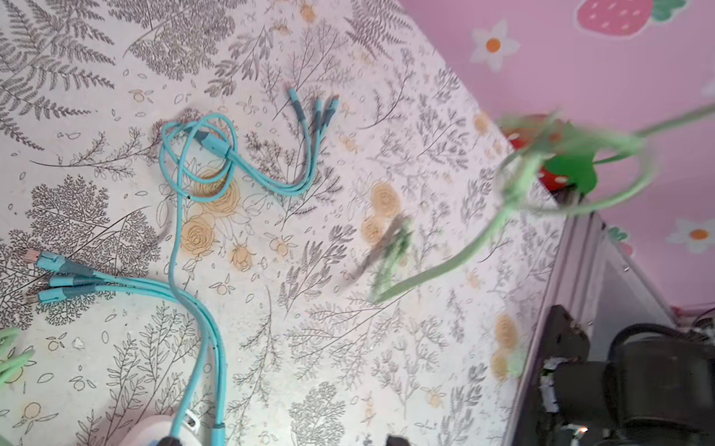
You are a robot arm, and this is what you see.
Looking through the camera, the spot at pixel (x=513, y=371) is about 45.9 centimeters away.
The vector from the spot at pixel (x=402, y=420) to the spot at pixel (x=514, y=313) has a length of 21.0 centimeters.
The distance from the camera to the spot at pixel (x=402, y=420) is 35.0 centimeters.
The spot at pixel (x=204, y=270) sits 27.7 centimeters from the camera.
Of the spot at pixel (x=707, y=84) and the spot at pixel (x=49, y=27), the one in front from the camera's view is the spot at pixel (x=49, y=27).
